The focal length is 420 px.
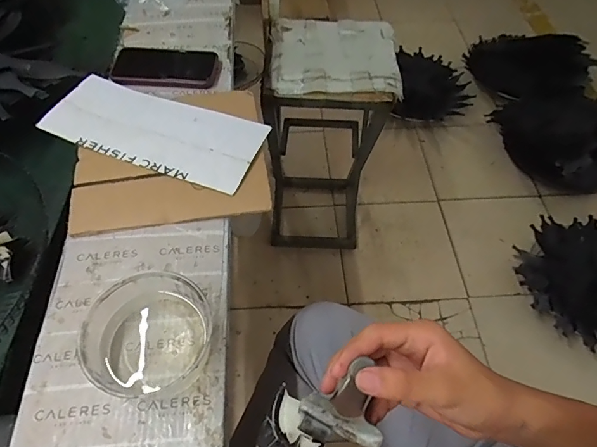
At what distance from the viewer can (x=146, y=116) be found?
0.599 m

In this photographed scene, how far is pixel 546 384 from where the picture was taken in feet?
3.991

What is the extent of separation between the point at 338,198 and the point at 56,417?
49.28 inches

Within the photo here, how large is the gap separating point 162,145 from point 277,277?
2.869 feet

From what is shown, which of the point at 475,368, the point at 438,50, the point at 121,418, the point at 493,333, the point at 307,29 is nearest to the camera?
the point at 475,368

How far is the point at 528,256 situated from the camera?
137.6cm

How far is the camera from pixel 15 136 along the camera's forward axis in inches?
22.98

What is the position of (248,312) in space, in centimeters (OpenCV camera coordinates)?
(-15.9, 28.3, 131.5)

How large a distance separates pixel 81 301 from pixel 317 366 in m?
0.333

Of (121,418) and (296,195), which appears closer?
(121,418)

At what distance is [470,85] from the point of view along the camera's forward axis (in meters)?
1.881

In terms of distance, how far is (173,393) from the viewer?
1.322ft

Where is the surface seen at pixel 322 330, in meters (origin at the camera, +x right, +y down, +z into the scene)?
(0.035, 0.161, 0.623)

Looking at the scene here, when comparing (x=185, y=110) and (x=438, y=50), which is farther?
(x=438, y=50)

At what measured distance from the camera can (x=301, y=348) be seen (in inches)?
24.59

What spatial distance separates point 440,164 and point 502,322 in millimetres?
711

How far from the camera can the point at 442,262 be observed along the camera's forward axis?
1.435 metres

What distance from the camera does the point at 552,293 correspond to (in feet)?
4.331

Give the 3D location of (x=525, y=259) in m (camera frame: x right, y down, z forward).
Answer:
(0.742, 0.117, 1.373)

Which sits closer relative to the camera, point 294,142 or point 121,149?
point 121,149

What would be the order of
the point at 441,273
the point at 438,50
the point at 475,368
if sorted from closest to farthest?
the point at 475,368 < the point at 441,273 < the point at 438,50

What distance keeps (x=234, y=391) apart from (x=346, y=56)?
950 millimetres

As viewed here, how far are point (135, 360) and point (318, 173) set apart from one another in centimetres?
134.3
